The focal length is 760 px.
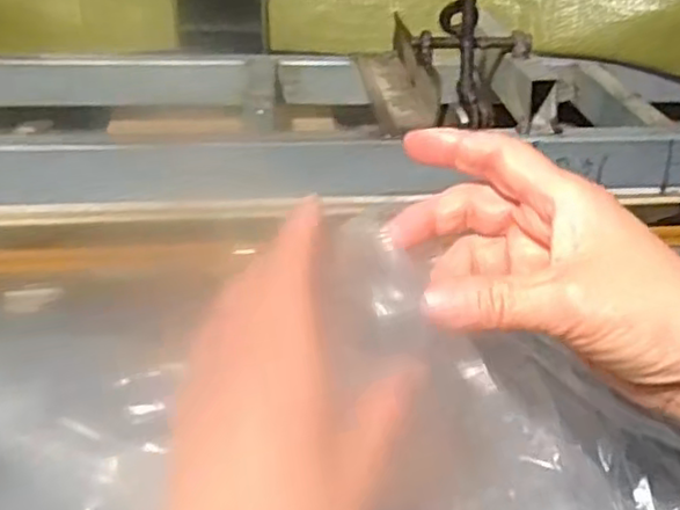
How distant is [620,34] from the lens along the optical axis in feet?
2.047

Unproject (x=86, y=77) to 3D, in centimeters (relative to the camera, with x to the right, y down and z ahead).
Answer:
(-20.2, -14.7, 63.9)

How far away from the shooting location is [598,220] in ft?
0.920

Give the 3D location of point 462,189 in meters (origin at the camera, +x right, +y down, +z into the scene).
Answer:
(0.055, -0.029, 0.329)

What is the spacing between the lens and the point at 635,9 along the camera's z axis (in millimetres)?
608

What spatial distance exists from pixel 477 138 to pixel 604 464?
0.673ft

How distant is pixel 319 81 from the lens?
625 millimetres

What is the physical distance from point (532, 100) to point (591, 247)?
0.235 metres

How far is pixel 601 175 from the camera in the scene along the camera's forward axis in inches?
19.86

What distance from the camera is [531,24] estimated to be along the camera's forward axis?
646mm

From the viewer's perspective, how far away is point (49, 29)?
67.0cm

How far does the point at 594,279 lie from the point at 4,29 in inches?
22.73

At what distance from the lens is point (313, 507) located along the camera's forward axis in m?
0.272

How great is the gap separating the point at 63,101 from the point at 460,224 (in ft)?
1.423

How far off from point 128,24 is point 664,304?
554 millimetres

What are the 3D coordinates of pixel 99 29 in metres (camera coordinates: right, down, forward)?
(-0.204, -0.197, 0.674)

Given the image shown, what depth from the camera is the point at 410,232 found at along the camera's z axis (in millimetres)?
323
